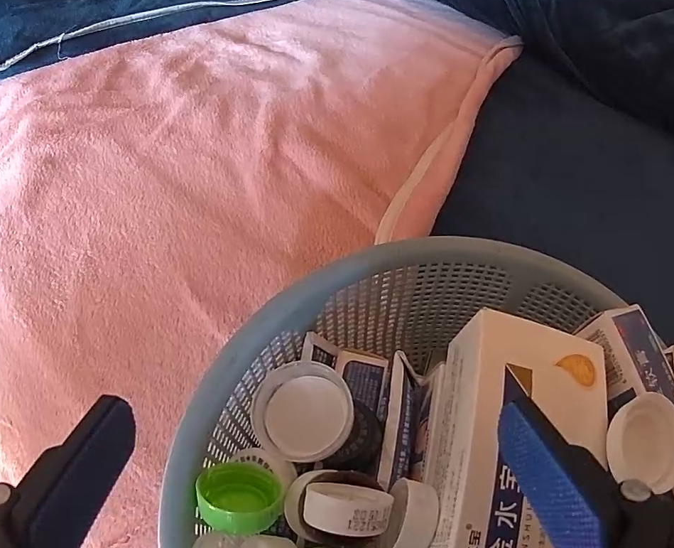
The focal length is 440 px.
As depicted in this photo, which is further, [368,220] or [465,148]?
[465,148]

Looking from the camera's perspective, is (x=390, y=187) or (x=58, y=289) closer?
(x=58, y=289)

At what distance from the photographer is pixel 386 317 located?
227mm

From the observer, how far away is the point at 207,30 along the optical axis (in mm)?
512

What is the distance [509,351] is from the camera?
151 millimetres

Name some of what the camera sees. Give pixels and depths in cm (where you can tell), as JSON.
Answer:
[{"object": "blue basket", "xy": [209, 408], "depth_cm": 15.5}, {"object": "white medicine box", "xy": [508, 465]}, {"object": "pink blanket", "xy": [153, 202], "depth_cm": 30.6}]

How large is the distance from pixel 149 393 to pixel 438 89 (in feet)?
1.400

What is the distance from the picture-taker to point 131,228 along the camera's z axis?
29.1 centimetres

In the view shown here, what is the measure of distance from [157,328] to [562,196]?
362 millimetres

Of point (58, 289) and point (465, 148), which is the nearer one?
point (58, 289)

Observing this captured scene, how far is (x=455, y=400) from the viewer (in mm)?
152

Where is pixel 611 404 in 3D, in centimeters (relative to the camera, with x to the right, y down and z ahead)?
(12.0, 5.6, 15.7)

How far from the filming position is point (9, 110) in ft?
1.121

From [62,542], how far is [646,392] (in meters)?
0.202

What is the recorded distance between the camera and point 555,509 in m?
0.072

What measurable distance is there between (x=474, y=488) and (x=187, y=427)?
102mm

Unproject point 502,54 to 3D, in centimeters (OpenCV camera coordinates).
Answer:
(23.9, -31.3, 53.9)

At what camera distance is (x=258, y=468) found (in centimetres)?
14.7
